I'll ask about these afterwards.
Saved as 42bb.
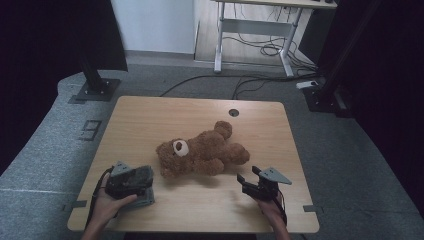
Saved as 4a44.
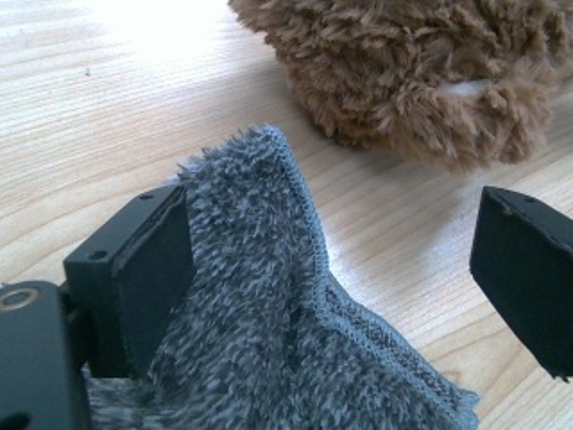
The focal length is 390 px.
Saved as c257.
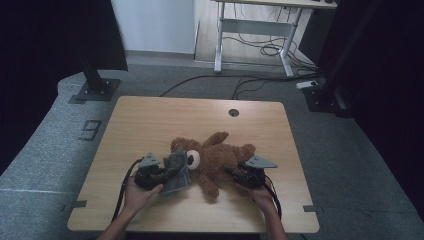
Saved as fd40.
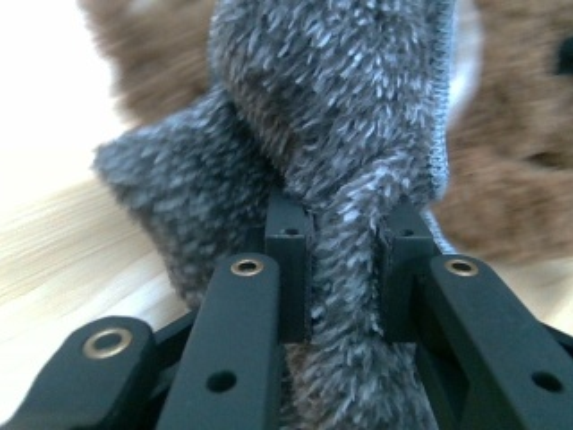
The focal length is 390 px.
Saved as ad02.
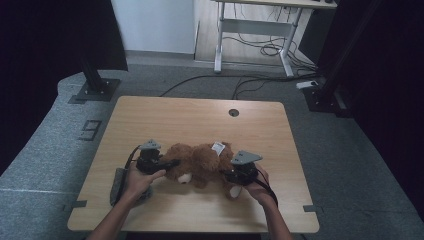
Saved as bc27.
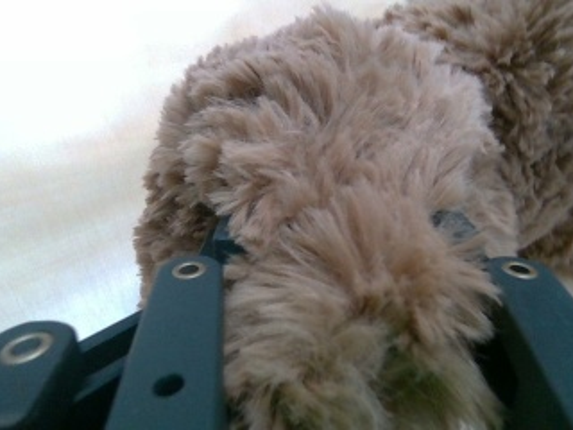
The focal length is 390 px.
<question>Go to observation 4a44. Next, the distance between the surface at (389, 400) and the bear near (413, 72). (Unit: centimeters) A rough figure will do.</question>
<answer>11</answer>
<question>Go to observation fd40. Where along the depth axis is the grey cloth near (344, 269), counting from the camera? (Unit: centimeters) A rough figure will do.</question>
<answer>9</answer>
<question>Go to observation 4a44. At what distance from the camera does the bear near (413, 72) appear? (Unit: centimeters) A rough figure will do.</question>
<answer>13</answer>
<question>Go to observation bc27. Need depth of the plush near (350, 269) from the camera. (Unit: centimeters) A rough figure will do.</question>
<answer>7</answer>
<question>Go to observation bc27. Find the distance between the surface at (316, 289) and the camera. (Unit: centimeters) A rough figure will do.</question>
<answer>7</answer>
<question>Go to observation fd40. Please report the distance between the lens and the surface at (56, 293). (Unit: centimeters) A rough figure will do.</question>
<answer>16</answer>
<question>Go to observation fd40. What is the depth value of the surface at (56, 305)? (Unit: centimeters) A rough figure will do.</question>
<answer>15</answer>
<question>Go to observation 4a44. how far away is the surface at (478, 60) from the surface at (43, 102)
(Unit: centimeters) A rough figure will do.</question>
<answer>19</answer>
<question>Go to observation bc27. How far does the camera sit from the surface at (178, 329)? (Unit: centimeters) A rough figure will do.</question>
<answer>6</answer>
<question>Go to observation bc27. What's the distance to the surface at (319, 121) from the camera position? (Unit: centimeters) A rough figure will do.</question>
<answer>9</answer>
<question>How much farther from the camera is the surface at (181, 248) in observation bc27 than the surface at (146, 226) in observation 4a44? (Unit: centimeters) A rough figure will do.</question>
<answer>3</answer>
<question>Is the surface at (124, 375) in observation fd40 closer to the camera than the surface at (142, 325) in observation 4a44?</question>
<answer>yes</answer>
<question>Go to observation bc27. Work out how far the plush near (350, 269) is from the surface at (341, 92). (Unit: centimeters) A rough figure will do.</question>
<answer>5</answer>
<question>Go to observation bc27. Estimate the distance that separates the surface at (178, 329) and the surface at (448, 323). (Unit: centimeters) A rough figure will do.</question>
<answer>5</answer>
